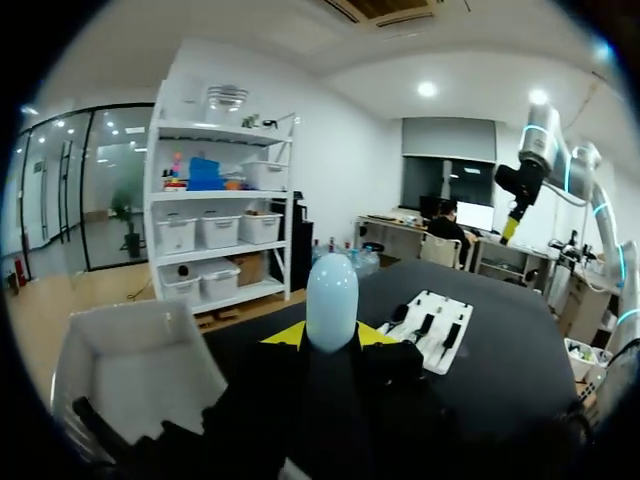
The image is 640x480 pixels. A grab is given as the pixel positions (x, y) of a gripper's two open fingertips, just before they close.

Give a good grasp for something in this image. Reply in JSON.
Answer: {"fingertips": [[439, 339], [458, 346]]}

